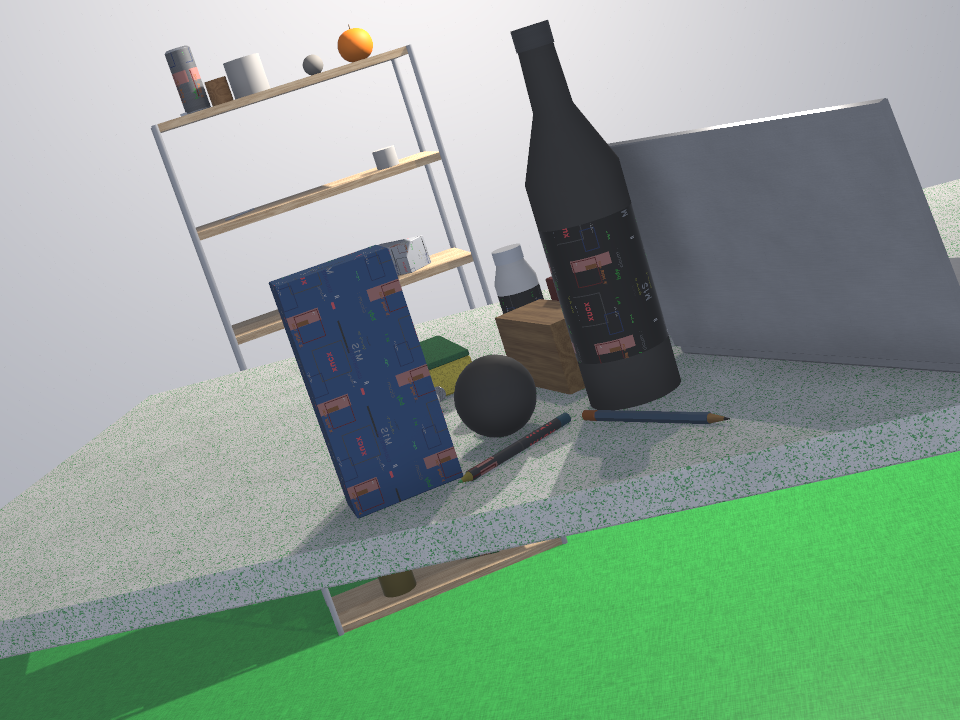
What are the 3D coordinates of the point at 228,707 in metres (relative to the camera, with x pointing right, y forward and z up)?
(-0.508, 2.495, -0.702)

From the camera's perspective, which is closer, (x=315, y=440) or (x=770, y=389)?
(x=770, y=389)

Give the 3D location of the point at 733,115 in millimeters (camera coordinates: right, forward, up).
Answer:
(955, 4656, 922)

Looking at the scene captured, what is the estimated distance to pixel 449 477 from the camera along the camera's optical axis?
92.9 centimetres

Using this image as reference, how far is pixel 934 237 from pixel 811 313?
0.143 m

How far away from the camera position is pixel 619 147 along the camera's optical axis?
96.7 centimetres

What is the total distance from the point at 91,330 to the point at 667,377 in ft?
11.557

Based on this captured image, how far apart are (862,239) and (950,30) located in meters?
4.483

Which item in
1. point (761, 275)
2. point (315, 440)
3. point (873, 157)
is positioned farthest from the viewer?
point (315, 440)

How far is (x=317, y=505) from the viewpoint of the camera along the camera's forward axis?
3.198 ft

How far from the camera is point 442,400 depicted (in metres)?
1.162

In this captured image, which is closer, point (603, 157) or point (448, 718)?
point (603, 157)

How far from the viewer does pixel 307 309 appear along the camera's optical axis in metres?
0.880

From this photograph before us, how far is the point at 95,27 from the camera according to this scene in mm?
4030

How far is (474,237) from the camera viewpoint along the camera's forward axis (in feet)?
14.666

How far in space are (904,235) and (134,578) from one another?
0.608 meters

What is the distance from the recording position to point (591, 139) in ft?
3.067
